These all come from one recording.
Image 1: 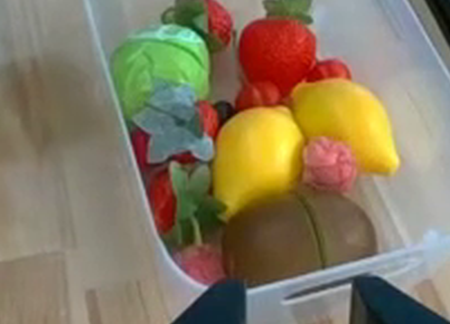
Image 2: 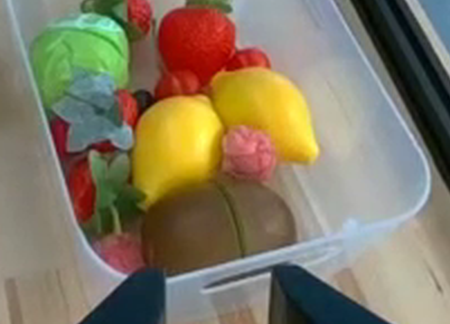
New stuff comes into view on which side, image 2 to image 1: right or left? left
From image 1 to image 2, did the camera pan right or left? right
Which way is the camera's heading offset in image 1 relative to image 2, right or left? left
